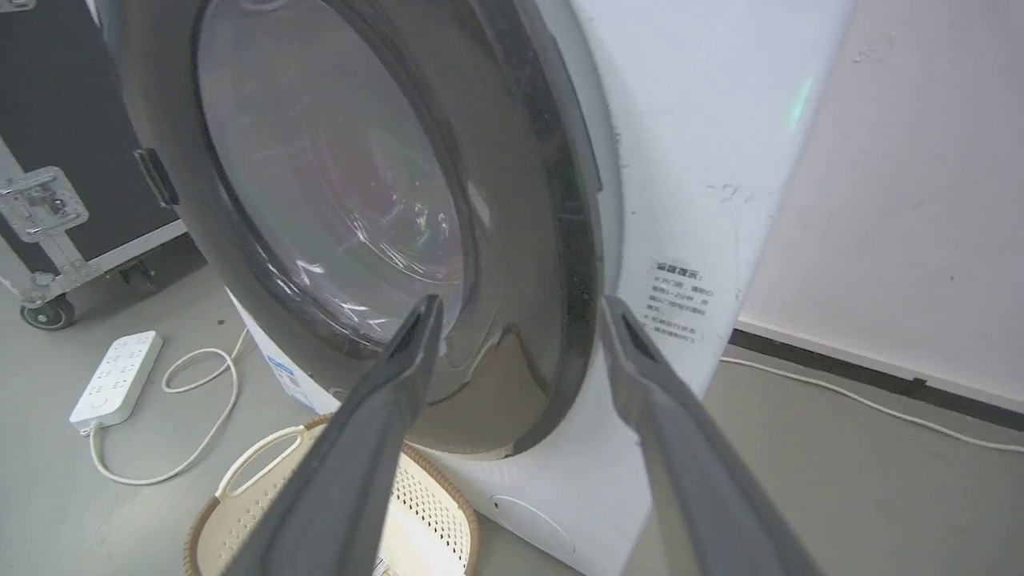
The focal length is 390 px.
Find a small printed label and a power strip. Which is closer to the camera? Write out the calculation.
Small printed label: pixel (681, 297), depth ≈ 20.6 cm
Power strip: pixel (105, 406), depth ≈ 70.9 cm
Compare the depths: 20.6 < 70.9
Closer: small printed label
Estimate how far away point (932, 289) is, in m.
0.589
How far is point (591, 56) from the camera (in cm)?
16.6
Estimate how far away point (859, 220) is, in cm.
59.7
